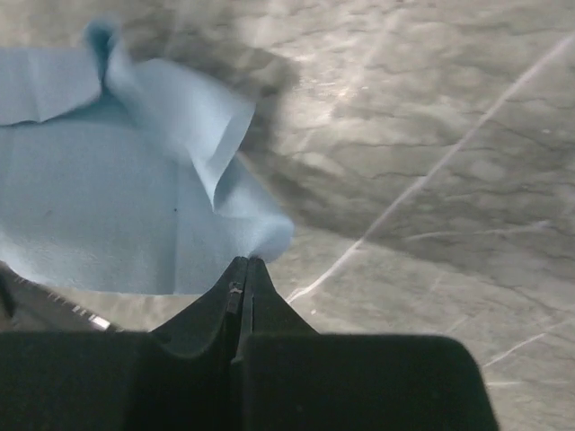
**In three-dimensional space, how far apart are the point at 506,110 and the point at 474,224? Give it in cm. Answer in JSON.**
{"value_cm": 4.1}

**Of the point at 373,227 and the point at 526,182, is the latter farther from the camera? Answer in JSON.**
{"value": false}

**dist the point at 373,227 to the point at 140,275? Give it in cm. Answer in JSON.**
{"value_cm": 9.0}

